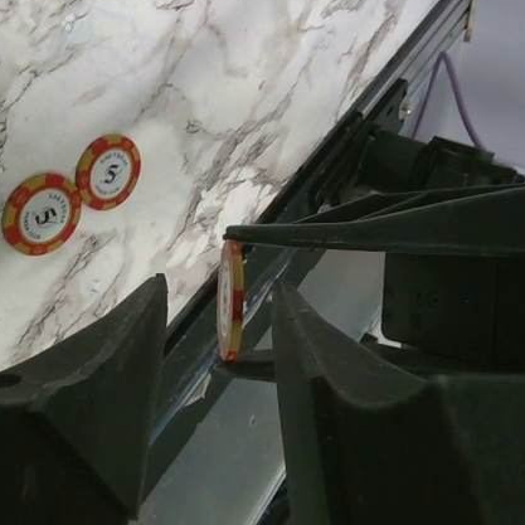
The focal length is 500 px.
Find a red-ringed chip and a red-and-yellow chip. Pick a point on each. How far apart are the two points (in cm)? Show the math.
Red-ringed chip: pixel (232, 270), depth: about 15.1 cm
Red-and-yellow chip: pixel (42, 210), depth: about 22.4 cm
Gap across the image: about 9.0 cm
Depth gap = 22.4 - 15.1 = 7.3 cm
Distance = sqrt(gap across the image^2 + depth gap^2) = sqrt(9.0^2 + 7.3^2) = 11.6 cm
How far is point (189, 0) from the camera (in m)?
0.251
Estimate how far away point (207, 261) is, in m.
0.363
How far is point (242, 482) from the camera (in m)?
0.644
